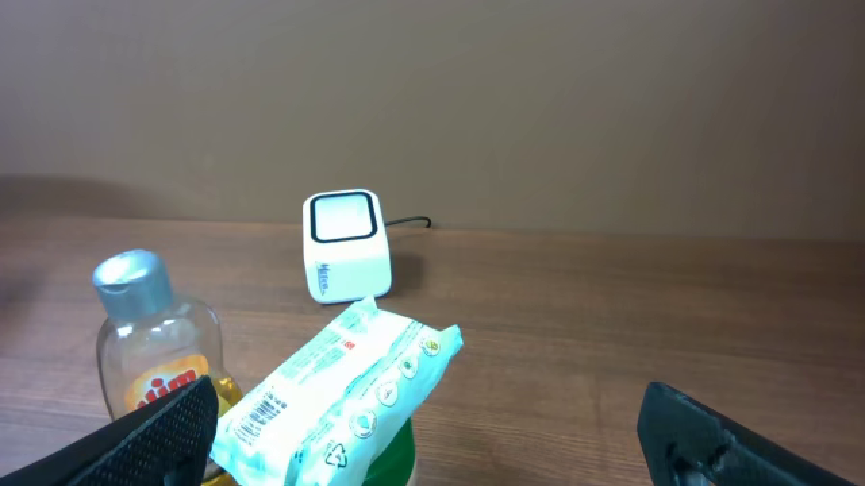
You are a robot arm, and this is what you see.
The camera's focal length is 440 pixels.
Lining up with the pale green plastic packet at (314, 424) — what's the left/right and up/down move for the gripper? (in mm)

49 left; 76 down

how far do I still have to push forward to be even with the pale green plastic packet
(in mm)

64

